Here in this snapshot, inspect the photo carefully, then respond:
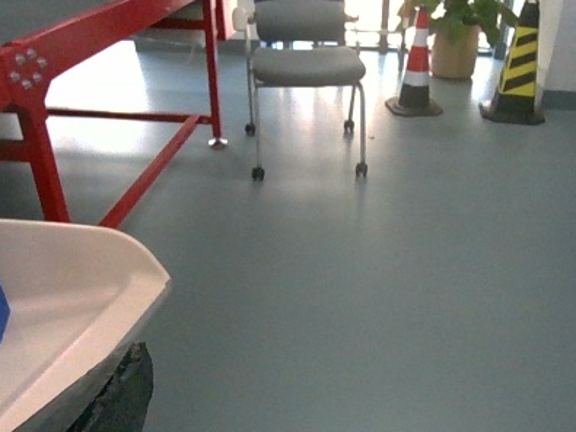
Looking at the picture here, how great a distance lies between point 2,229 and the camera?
0.971 feet

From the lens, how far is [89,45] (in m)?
1.547

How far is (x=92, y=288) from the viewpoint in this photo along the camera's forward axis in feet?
0.981

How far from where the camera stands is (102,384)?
86mm

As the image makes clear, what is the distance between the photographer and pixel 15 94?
1245 millimetres

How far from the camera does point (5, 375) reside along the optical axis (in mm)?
252

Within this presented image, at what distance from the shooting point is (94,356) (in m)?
0.242

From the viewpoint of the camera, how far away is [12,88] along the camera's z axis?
123.1 cm
